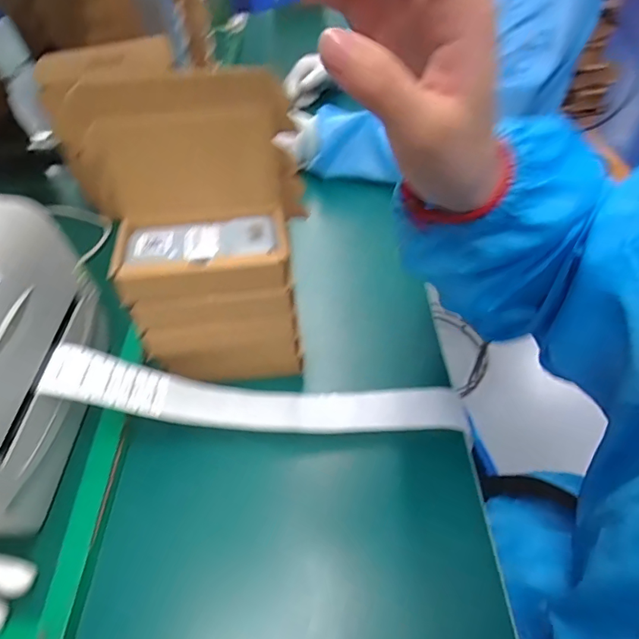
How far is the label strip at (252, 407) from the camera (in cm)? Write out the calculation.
Opposite edges: (40, 377), (468, 426)
Actual size ≈ 35.6 cm
Size in pixels = √((468 - 40)² + (426 - 377)²) = 431 px
Focal length ≈ 450 px
Distance = focal length × actual size / size in pixels = 450 × 35.6 / 431 = 37.2 cm
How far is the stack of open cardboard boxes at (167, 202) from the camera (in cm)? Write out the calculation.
Opposite edges: (164, 38), (164, 369)
Actual size ≈ 26.6 cm
Size in pixels = 369 - 38 = 331 px
Distance = focal length × actual size / size in pixels = 450 × 26.6 / 331 = 36.2 cm
